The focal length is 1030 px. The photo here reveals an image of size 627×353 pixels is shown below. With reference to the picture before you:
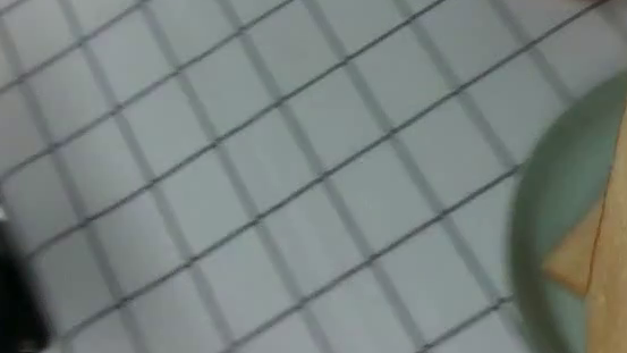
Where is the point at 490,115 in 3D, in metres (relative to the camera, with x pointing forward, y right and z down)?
(0.482, 0.084, -0.029)

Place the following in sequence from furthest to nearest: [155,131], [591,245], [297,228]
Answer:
[155,131] > [297,228] > [591,245]

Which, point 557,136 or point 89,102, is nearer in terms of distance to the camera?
point 557,136

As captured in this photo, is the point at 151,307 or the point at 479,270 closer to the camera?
the point at 479,270

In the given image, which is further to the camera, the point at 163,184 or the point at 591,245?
the point at 163,184

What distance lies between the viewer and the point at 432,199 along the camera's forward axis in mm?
479

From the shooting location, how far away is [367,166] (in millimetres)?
497

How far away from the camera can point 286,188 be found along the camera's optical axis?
1.669 ft

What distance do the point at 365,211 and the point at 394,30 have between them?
0.10m

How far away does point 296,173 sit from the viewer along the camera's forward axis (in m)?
0.51

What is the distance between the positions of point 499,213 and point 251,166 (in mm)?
130

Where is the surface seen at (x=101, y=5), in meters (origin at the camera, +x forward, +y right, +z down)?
(0.588, -0.119, -0.097)

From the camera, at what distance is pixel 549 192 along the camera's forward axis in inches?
17.88

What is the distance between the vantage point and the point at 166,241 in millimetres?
524

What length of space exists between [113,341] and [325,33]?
18.6 centimetres

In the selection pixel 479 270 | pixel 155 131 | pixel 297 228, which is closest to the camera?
pixel 479 270

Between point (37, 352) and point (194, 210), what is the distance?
0.10 meters

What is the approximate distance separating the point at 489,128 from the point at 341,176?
0.247 ft

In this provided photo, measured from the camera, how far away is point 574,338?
43.1 centimetres

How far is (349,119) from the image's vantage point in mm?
508

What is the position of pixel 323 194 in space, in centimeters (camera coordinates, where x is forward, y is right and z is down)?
(50.0, 0.5, 0.9)

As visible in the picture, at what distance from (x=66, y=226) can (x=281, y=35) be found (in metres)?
0.15

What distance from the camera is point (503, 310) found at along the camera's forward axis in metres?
0.45
